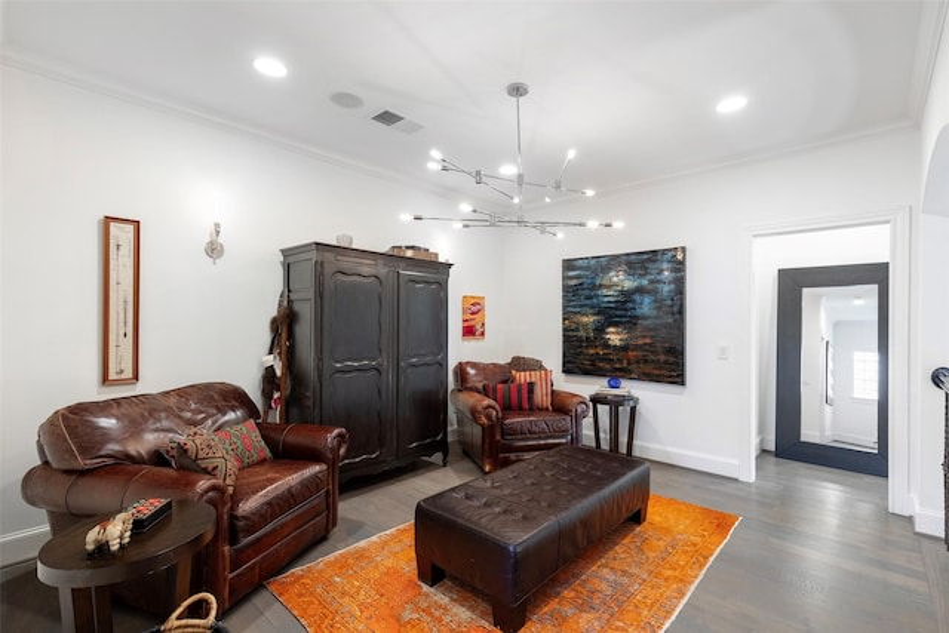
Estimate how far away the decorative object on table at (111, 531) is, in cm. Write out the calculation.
Edges: (85, 549), (132, 524)
True size ≈ 19.1 cm
Apparent size = sqrt((132 - 85)^2 + (549 - 524)^2) = 53 px
Focal length ≈ 440 px
Depth = focal length * true size / apparent size = 440 * 19.1 / 53 = 158.6 cm
